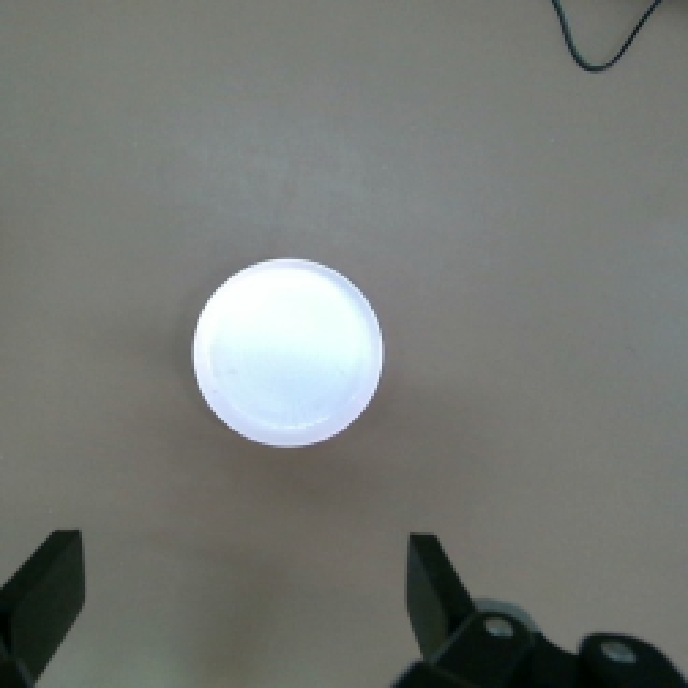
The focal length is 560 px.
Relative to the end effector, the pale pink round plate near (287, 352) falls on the right.
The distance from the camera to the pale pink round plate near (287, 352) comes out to 54.5 centimeters.
